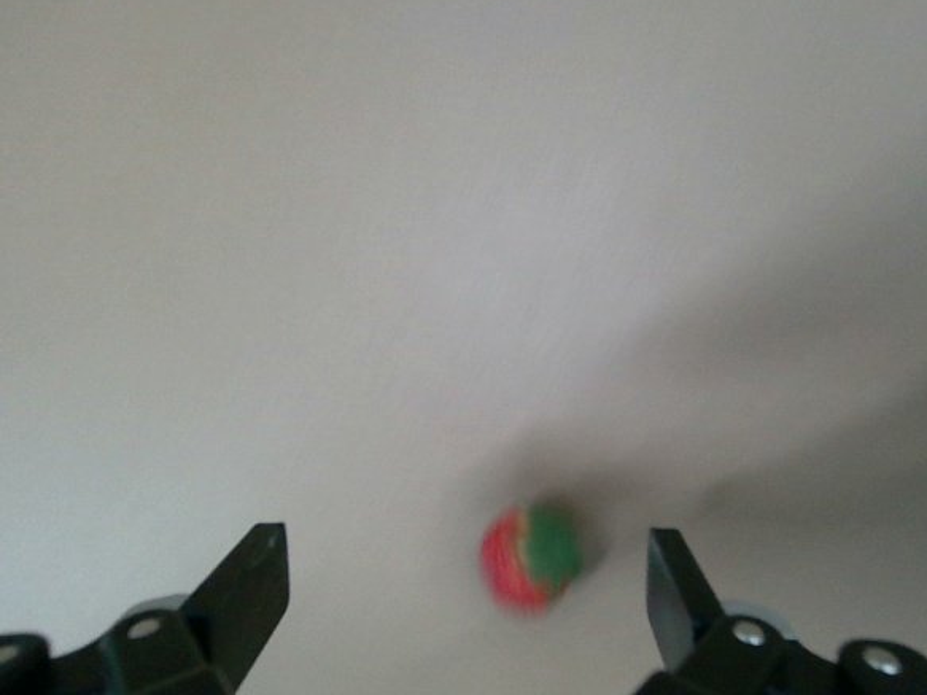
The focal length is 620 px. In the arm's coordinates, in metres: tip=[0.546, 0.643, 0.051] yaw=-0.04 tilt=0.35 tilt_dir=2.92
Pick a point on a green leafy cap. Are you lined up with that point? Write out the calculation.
Green leafy cap: at (554, 544)
Where the gripper would land: (532, 479)
Offset right in the picture ≈ 0.011 m
Offset up in the picture ≈ -0.019 m
Picture right, in the arm's axes = (cos(yaw), sin(yaw)) = (cos(-0.04), sin(-0.04)) = (0.999, -0.040)
Picture up, in the arm's axes = (-sin(yaw), cos(yaw)) = (0.040, 0.999)
Move = offset right × picture right + offset up × picture up = 0.011 × (0.999, -0.040) + (-0.019) × (0.040, 0.999) = (0.010, -0.019) m
Goal = tip + move = (0.546, 0.643) + (0.010, -0.019) = (0.556, 0.624) m
Distance to move = √(0.010² + (-0.019)²) = 0.021 m
Lined up (within 0.02 m)? 0.021 ≥ 0.02, so no
